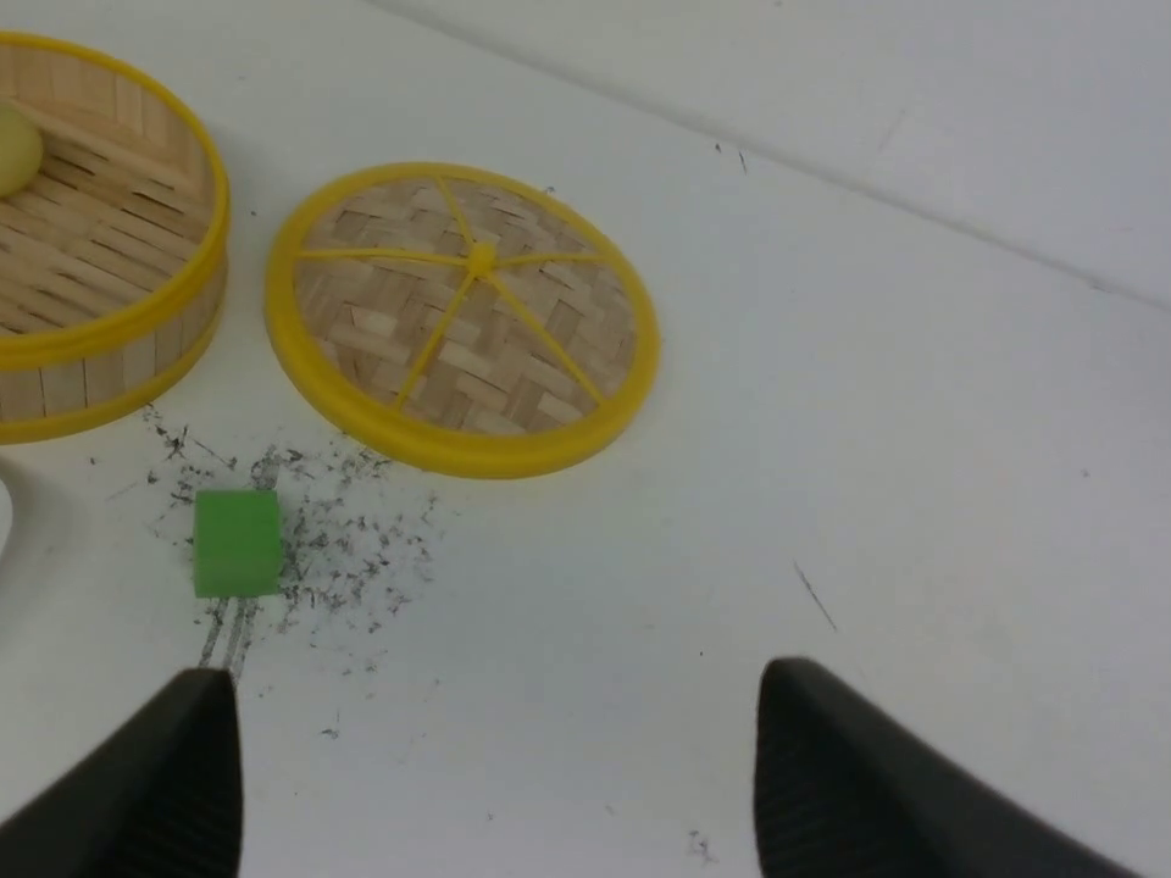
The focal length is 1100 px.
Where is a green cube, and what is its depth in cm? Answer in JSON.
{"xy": [239, 556], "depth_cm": 46.5}
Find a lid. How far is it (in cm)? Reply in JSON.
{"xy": [461, 315], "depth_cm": 57.7}
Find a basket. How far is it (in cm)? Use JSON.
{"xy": [6, 315], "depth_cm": 51.4}
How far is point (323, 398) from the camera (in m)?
0.55
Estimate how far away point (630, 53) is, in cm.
75.9
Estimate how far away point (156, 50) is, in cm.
70.4
